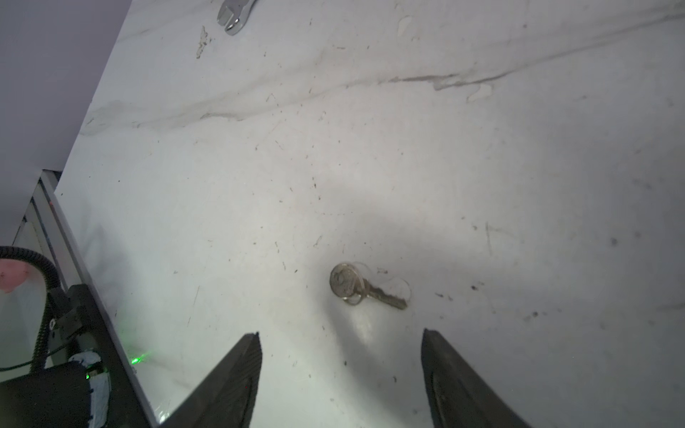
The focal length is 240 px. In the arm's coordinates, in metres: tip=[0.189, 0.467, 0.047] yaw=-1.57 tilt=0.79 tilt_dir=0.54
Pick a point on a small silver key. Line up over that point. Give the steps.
Small silver key: at (350, 287)
Spot straight below the gripper: (360, 327)
Offset right in the image ≈ -0.005 m
Offset up in the image ≈ 0.017 m
Image right, in the arm's axes = (cos(yaw), sin(yaw)) = (cos(-1.57), sin(-1.57)) = (0.001, -1.000)
Image up, in the arm's axes = (-sin(yaw), cos(yaw)) = (1.000, 0.001)
Move = offset right × image right + offset up × image up = -0.005 × (0.001, -1.000) + 0.017 × (1.000, 0.001) = (0.017, 0.005) m
New position = tip + move = (0.189, 0.467) + (0.017, 0.005) = (0.206, 0.472) m
Length of the move = √(0.017² + 0.005²) = 0.018 m
Lined up already (within 0.02 m)? 0.018 < 0.02, so yes
